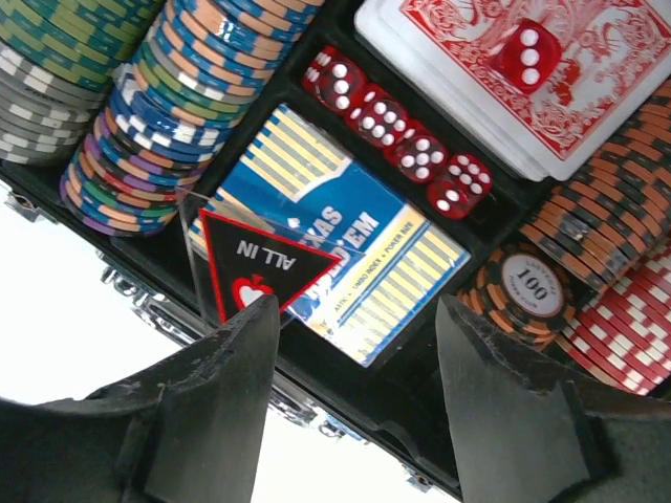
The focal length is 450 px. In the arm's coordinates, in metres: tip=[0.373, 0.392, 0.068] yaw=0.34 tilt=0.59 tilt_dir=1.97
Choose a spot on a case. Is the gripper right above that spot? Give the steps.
Case: at (382, 395)
Going straight down, the gripper lands at: (360, 274)
Offset right in the image ≈ 0.009 m
Offset up in the image ≈ -0.054 m
Image right, in the arm's axes = (cos(yaw), sin(yaw)) = (cos(0.34), sin(0.34)) = (0.943, 0.333)
Image up, in the arm's axes = (-sin(yaw), cos(yaw)) = (-0.333, 0.943)
Move = offset right · image right + offset up · image up = 0.009 · (0.943, 0.333) + (-0.054) · (-0.333, 0.943) = (0.026, -0.048) m
Target = tip + move = (0.373, 0.392) + (0.026, -0.048) = (0.399, 0.344) m
Distance to move = √(0.026² + (-0.048)²) = 0.055 m
Lined up (within 0.02 m)? 0.055 ≥ 0.02, so no
